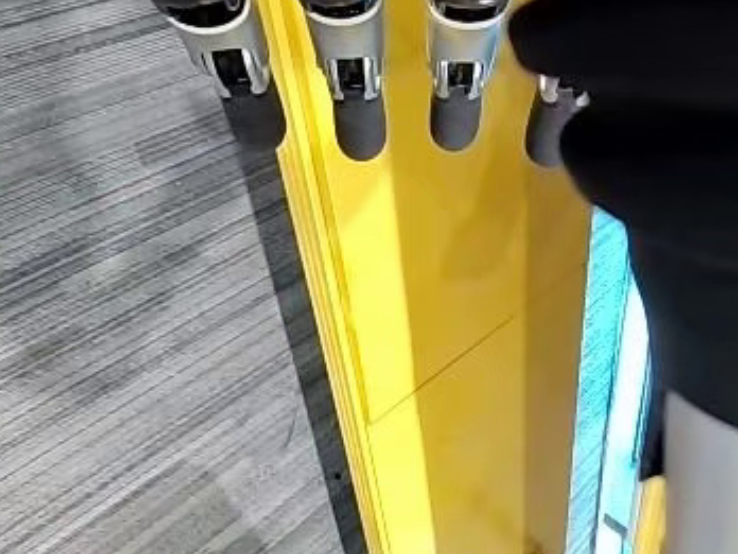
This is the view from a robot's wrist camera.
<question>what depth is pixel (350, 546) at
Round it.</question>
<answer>~126 cm</answer>
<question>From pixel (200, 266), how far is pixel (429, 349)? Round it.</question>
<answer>~30 cm</answer>
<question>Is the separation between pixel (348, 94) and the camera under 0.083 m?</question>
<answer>no</answer>
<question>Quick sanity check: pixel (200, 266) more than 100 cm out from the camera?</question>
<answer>no</answer>
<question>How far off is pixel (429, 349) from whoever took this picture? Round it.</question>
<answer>~83 cm</answer>
